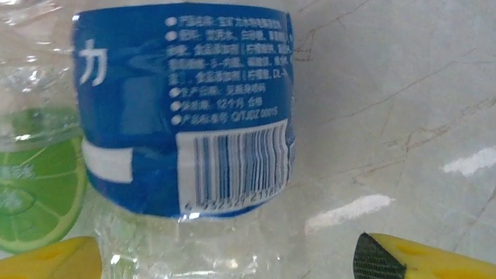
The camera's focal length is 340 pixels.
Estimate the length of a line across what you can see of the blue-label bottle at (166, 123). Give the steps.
Physical size ≈ 5.4 cm
Opposite edges: (83, 125), (292, 122)
Size in pixels = √((292 − 83)² + (125 − 122)²) = 209 px
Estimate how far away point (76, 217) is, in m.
0.113
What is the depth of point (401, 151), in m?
0.117
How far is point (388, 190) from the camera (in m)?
0.121
